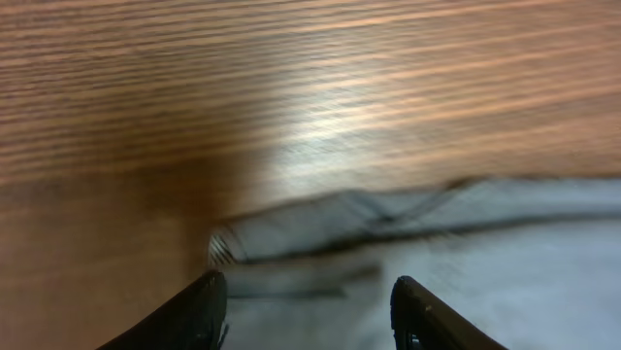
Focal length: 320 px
Q: Given the surface at (326, 184) and the surface at (398, 312), return the one closer to the camera. Use a full sentence.
A: From the camera's viewpoint, the closer of the surface at (326, 184) and the surface at (398, 312) is the surface at (398, 312).
